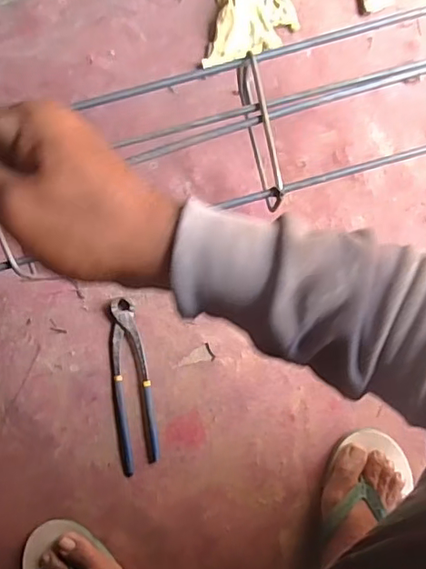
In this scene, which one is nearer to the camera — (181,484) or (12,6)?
(181,484)

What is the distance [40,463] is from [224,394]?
0.847 ft

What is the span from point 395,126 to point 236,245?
0.575 m

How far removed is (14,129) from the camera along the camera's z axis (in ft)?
0.891

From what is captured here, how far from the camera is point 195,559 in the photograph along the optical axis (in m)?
0.676

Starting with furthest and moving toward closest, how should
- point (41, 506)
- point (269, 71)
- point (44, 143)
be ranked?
point (269, 71) → point (41, 506) → point (44, 143)

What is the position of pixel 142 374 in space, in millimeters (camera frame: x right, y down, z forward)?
(-94, 121, 698)

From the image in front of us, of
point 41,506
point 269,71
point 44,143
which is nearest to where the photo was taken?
point 44,143

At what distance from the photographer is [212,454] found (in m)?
0.689

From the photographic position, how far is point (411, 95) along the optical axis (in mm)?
760

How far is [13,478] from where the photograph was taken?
676mm

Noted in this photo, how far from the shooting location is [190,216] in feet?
0.884

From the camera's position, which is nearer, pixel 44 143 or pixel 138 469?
pixel 44 143

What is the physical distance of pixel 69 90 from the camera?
2.436 ft

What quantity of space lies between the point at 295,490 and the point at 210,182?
0.426 meters

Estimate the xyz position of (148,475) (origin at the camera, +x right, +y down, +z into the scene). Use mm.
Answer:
(-85, 252, 682)

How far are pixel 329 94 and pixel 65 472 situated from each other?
543 millimetres

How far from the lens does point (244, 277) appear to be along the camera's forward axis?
0.269 m

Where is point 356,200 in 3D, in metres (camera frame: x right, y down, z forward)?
(0.191, -0.109, 0.737)

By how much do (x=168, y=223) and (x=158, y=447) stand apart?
19.08 inches

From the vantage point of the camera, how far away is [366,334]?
0.271 metres

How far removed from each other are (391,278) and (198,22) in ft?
1.983
